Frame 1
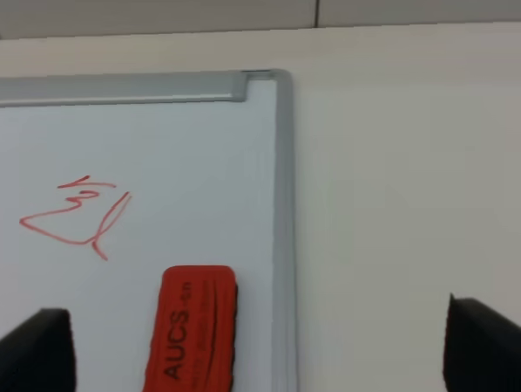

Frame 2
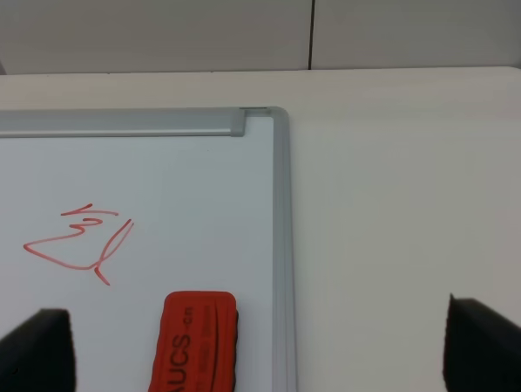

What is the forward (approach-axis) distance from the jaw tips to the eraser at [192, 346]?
about 21.7 cm
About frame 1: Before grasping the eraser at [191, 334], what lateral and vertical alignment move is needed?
3.4 cm to the left; 16.1 cm down
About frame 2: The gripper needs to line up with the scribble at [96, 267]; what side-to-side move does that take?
12.4 cm to the left
